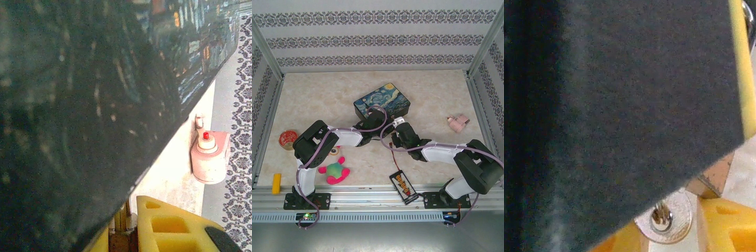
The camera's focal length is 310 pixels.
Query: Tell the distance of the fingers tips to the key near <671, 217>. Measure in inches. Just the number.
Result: 0.7
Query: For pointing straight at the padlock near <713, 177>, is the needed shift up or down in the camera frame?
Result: up
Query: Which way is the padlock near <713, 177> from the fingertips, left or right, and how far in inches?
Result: 0.4 to the right
